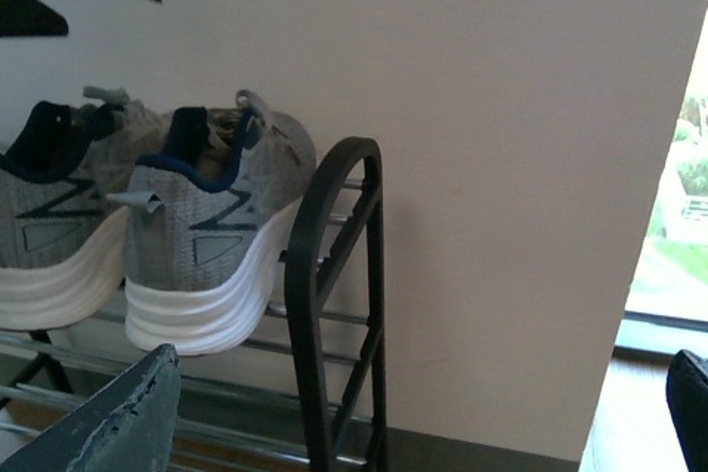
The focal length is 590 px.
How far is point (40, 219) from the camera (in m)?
0.34
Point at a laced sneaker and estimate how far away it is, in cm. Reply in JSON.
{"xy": [45, 233], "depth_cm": 34.0}
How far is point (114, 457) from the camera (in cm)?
7.7
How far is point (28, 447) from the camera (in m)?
0.07
